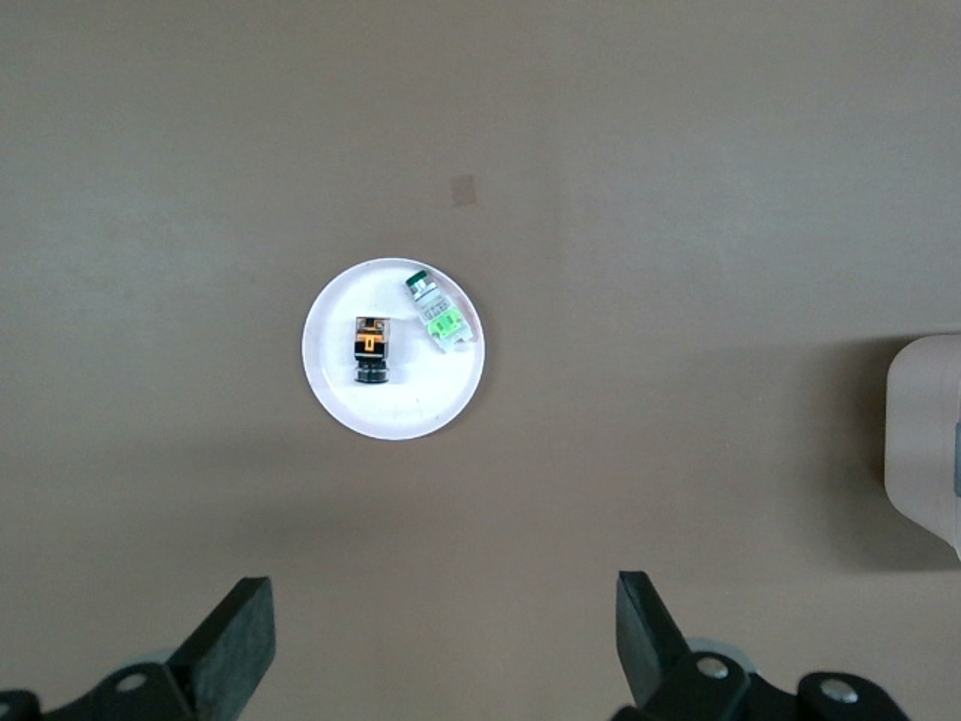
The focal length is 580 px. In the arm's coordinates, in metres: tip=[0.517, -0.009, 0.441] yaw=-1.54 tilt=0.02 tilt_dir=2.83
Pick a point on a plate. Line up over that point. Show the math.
Plate: pixel (431, 383)
Where the gripper would land: (478, 383)
Error right in the image: about -0.048 m
Error up in the image: about -0.001 m
Image right, in the arm's axes = (cos(yaw), sin(yaw)) = (cos(-1.54), sin(-1.54)) = (0.031, -1.000)
Image up, in the arm's axes = (-sin(yaw), cos(yaw)) = (1.000, 0.031)
Move = error right * image right + error up * image up = -0.048 * (0.031, -1.000) + (-0.001) * (1.000, 0.031) = (-0.002, 0.048) m
Goal = tip + move = (0.517, -0.009) + (-0.002, 0.048) = (0.515, 0.039) m
Distance to move = sqrt((-0.002)^2 + 0.048^2) = 0.048 m
Lined up to begin with (within 0.02 m)? 0.048 >= 0.02, so no
